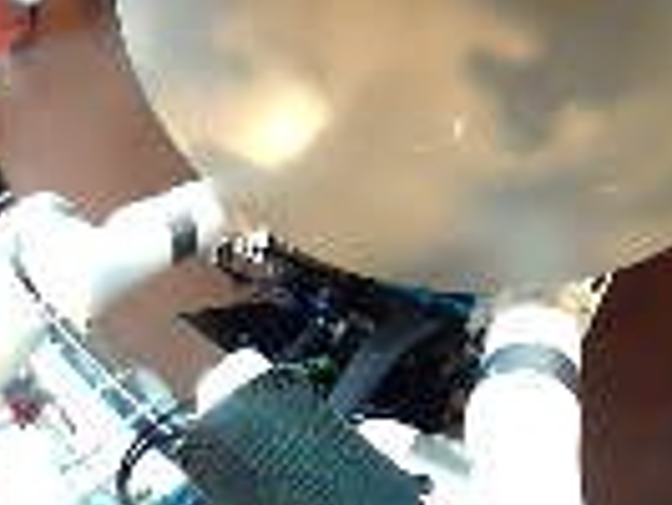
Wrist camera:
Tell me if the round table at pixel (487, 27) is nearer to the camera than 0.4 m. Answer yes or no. yes
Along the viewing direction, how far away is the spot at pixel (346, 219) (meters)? 0.411 m
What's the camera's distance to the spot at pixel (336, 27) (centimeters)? 31.8 cm
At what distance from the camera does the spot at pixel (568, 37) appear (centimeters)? 23.5 cm
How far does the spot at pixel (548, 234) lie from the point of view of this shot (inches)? 12.5 in
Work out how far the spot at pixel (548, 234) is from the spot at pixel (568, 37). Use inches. 6.6 in
